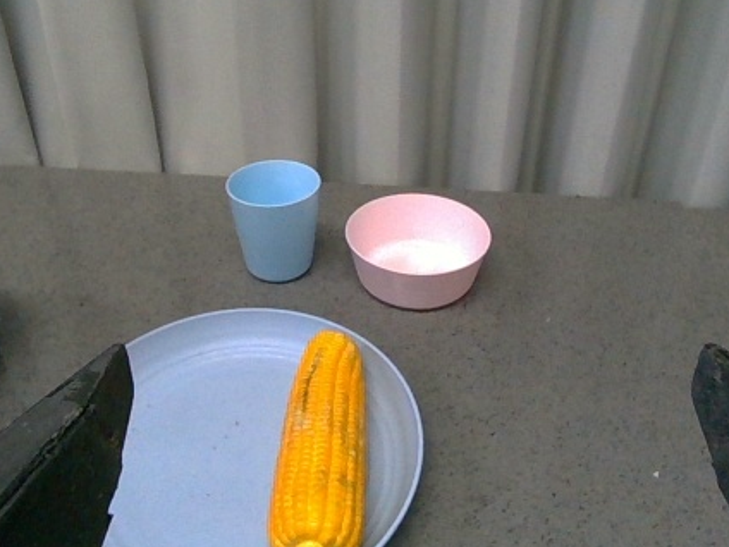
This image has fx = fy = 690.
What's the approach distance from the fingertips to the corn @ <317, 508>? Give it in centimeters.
14.3 cm
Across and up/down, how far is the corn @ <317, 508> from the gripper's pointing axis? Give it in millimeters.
Left 21 mm, down 230 mm
